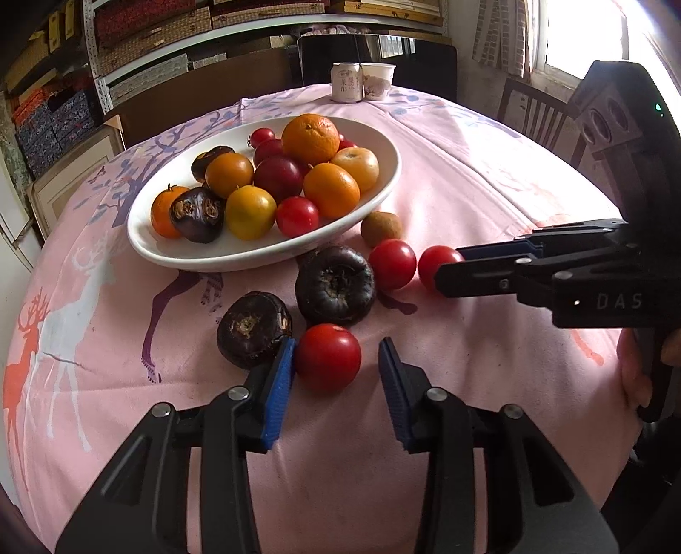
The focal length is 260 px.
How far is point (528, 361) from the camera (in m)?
0.116
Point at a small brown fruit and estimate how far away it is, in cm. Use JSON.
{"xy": [380, 229], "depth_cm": 16.9}
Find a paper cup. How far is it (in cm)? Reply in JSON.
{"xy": [378, 81], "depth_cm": 41.7}
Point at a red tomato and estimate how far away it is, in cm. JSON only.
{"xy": [327, 357], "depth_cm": 10.7}
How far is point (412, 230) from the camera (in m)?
0.191
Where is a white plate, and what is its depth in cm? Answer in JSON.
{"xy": [264, 255], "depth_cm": 13.6}
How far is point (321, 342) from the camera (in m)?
0.110
